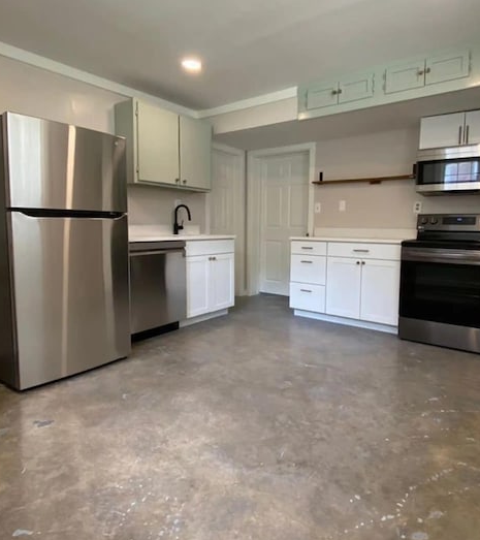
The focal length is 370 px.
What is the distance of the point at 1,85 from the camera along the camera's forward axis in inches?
114

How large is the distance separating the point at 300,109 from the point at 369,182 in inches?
45.4

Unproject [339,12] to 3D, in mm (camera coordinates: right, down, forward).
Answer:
(622, -1609, 2169)

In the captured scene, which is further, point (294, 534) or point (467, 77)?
point (467, 77)

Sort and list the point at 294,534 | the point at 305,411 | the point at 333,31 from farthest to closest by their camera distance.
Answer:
the point at 333,31 > the point at 305,411 > the point at 294,534

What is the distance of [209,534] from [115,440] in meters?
0.75

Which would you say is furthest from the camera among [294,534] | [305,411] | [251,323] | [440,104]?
[251,323]

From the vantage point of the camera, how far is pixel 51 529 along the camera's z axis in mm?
1324

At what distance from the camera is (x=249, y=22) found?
7.70 feet

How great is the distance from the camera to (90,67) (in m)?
3.21

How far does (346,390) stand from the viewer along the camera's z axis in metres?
2.25

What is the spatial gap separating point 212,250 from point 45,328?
1.83m

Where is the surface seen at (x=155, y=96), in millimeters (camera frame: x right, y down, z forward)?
(-880, -1842, 3902)

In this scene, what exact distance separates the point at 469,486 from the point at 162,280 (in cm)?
264

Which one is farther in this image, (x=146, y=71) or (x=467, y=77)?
(x=146, y=71)

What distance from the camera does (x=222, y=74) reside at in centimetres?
320

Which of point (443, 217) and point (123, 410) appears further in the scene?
point (443, 217)

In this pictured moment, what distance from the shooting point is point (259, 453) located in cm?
167

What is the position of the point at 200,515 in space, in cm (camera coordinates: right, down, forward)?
(-13, 86, 134)

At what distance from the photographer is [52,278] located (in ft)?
7.78

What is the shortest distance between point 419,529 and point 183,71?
346cm

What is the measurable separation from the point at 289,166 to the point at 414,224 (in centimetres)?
193

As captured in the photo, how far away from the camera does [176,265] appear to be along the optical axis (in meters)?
3.46
